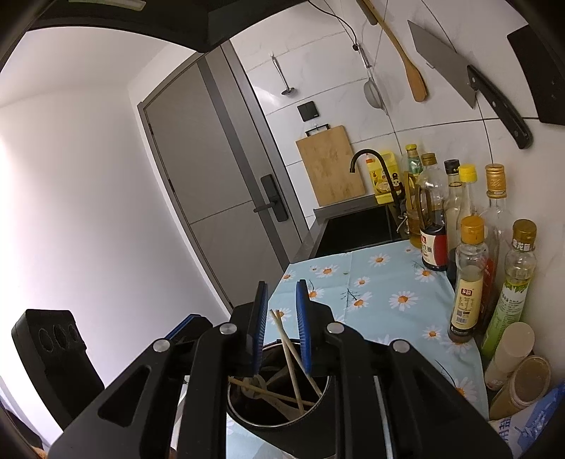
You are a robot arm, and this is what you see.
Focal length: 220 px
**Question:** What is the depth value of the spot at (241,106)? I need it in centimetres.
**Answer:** ~106.5 centimetres

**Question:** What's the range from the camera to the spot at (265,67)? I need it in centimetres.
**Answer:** ~91.0 centimetres

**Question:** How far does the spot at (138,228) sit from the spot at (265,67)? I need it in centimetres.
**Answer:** ~127.9 centimetres

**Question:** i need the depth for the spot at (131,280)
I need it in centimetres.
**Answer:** ~112.8 centimetres

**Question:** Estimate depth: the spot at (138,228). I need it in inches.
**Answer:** ~49.4 inches

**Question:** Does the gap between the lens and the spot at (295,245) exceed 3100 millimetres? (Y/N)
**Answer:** N

